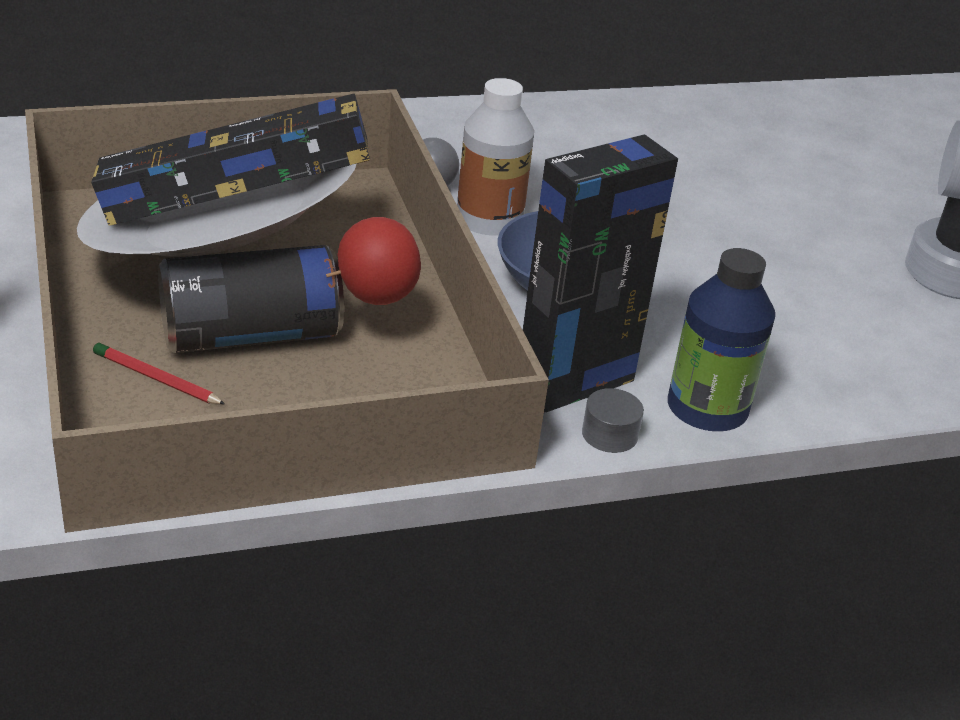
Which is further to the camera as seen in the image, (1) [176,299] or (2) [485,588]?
(2) [485,588]

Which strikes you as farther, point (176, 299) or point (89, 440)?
point (176, 299)

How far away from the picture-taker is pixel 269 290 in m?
0.943

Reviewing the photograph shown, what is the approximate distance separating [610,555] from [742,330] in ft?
3.002

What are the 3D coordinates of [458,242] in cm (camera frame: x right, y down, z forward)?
(-1.6, -8.6, 100.8)

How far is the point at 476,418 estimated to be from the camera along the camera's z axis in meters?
0.867

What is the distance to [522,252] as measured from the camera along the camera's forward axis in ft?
3.582

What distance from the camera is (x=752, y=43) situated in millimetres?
3102

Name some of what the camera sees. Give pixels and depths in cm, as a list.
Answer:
- can (250, 298): 93.9 cm
- cylinder (612, 420): 91.6 cm

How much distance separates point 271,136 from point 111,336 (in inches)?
7.17

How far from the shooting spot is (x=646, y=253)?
3.012ft

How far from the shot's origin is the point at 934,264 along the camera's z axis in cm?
110.9

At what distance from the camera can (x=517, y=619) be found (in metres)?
1.678

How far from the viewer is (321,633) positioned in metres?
1.633

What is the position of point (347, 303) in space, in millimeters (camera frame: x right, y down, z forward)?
(-100, -43, 1034)

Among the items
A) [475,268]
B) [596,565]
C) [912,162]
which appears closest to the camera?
[475,268]

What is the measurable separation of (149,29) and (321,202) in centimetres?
191.5

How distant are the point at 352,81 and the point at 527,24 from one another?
506 mm
